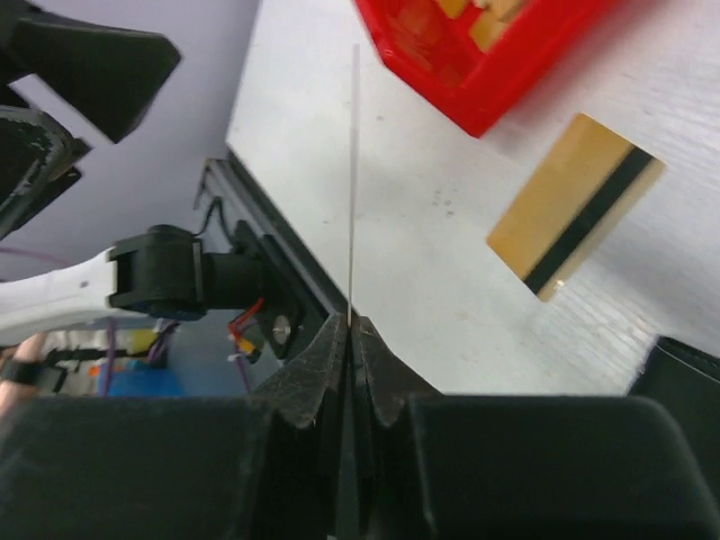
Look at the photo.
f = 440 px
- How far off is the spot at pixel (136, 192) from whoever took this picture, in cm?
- 68.0 cm
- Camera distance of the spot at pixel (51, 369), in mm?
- 767 mm
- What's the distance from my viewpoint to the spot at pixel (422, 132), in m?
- 0.315 m
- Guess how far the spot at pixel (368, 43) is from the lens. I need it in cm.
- 37.2 cm
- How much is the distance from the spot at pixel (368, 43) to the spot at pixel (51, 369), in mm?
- 767 mm
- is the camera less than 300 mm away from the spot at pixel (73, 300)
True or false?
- false
